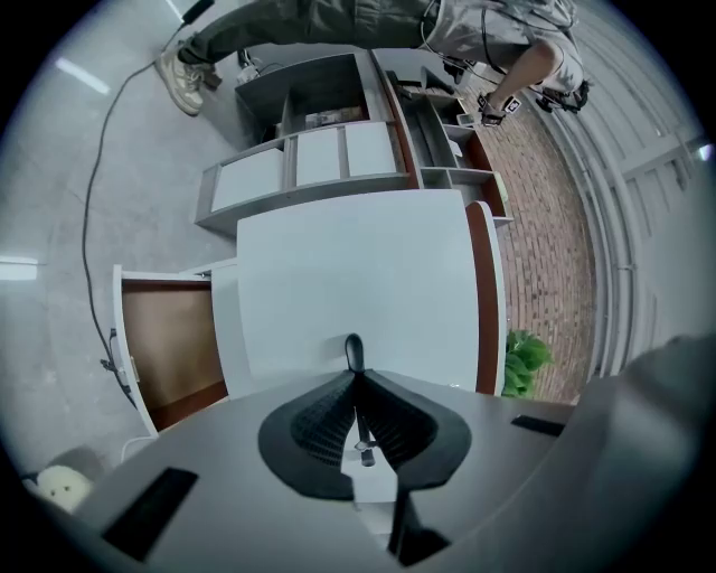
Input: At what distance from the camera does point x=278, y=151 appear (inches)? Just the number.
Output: 16.6
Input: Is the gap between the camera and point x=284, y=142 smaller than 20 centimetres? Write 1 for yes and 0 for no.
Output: 0
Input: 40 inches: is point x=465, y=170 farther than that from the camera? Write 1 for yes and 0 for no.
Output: 0
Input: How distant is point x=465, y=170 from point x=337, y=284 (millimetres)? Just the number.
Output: 922
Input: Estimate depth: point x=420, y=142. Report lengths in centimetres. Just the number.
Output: 76.3
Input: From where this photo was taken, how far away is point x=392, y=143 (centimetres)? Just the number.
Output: 37.6
